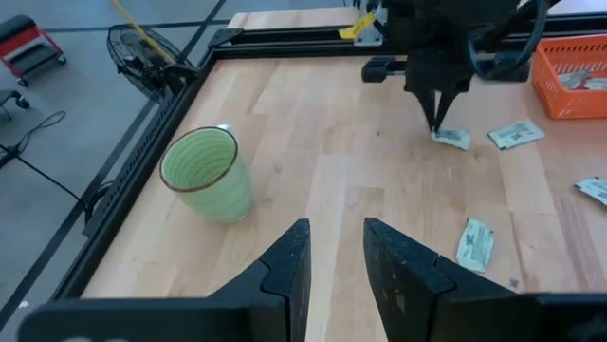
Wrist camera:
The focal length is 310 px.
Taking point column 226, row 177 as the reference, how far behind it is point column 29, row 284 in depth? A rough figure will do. Around 1062mm
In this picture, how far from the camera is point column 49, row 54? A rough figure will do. Around 2550mm
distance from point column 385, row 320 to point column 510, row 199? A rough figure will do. Around 343mm
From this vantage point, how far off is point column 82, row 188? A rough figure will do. Around 1687mm
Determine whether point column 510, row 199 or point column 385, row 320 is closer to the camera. Point column 385, row 320
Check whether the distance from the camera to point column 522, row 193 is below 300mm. No
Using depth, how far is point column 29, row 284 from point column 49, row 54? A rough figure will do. Around 2109mm
